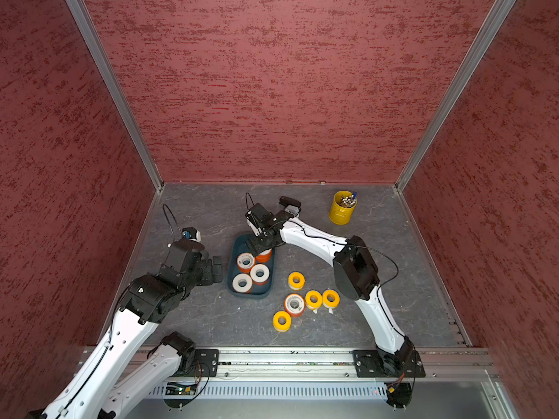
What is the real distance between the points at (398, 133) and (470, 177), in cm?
32.1
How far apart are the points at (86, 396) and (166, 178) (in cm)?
98.9
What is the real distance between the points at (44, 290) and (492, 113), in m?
1.336
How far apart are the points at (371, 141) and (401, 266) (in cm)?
52.4
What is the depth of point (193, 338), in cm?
80.3
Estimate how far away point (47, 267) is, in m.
0.641
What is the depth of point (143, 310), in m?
0.445
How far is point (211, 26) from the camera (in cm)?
75.5
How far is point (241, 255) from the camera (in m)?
0.961
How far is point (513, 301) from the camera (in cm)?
69.7
